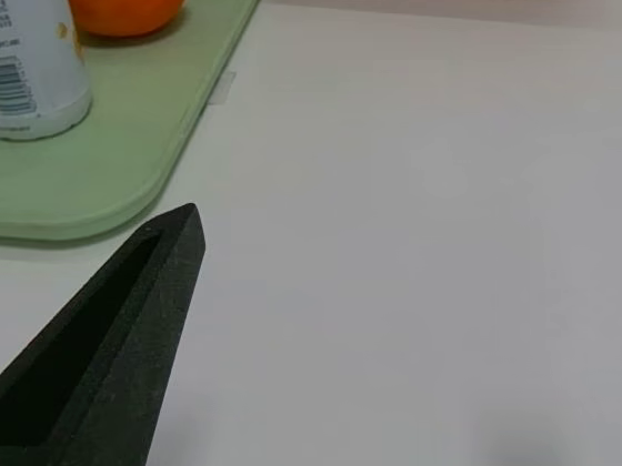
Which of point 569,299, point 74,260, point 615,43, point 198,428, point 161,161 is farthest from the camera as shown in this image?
point 615,43

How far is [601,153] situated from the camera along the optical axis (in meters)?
0.31

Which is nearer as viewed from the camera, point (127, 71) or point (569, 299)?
point (569, 299)

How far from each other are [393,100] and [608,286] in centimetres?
14.6

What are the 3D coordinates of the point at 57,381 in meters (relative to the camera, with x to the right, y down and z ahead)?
(-0.029, 0.018, 0.089)

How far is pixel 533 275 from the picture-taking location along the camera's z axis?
0.839 ft

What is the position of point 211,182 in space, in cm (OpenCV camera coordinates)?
(-3.9, -2.0, 30.4)

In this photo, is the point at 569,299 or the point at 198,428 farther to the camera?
the point at 569,299

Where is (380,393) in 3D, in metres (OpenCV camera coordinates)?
(0.022, 0.050, 0.220)

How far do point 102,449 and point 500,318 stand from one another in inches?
7.09

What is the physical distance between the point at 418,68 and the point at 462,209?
0.12 metres

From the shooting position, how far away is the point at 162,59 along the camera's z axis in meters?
0.38

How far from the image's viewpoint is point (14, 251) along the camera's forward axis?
0.28m

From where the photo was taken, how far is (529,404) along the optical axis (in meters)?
0.21

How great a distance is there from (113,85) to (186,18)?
7.7cm

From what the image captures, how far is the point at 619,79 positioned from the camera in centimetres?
36.4

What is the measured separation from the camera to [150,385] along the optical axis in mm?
102

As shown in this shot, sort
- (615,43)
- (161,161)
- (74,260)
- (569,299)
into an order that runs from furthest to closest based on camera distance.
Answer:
1. (615,43)
2. (161,161)
3. (74,260)
4. (569,299)

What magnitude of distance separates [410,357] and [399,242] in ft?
0.18

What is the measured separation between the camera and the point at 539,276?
0.26 metres

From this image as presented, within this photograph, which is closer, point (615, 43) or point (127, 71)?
point (127, 71)

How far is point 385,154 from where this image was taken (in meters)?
0.32

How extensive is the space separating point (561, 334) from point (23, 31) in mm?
228
